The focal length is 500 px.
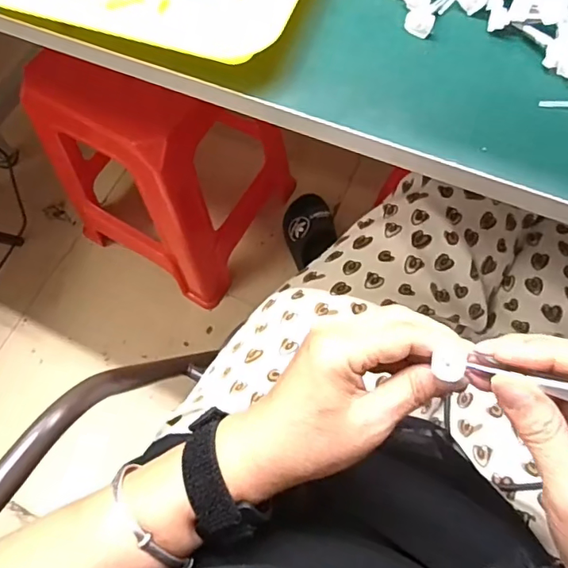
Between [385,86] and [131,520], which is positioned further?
[385,86]

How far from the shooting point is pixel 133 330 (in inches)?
40.29

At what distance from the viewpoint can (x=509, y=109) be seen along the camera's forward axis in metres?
0.32

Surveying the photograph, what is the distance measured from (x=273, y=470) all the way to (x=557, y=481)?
133mm

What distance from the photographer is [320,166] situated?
113.2cm

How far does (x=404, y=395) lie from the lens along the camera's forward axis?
28.7cm

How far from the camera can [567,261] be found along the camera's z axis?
509mm

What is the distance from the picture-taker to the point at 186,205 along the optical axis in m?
0.77

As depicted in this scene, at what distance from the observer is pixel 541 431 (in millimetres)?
251

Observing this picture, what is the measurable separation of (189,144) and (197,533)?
1.695ft

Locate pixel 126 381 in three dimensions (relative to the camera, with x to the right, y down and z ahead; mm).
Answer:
(-147, 88, 476)

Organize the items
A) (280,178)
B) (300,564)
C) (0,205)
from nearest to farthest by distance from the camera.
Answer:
(300,564)
(280,178)
(0,205)

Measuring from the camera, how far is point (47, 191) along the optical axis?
1152 mm

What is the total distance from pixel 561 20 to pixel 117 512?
41.1 centimetres

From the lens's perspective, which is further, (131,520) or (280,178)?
(280,178)

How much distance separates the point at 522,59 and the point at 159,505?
1.175ft

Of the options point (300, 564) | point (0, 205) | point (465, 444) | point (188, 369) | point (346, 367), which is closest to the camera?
point (346, 367)

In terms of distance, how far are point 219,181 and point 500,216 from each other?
1.845 ft

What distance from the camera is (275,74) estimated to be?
1.067ft

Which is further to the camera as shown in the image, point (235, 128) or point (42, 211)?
point (42, 211)

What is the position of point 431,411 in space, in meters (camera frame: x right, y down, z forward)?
(0.137, 0.115, 0.500)

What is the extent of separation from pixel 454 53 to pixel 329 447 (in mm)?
268

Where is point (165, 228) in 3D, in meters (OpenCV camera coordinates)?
(-0.196, -0.094, 0.813)
